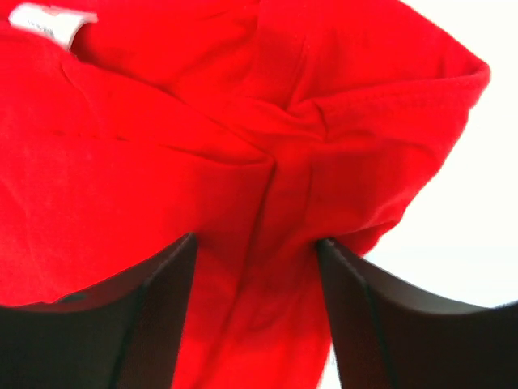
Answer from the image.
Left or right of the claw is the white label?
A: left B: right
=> A: left
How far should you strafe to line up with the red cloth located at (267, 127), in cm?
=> 0.5 cm right
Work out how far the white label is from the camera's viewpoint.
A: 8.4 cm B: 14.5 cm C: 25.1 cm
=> B: 14.5 cm
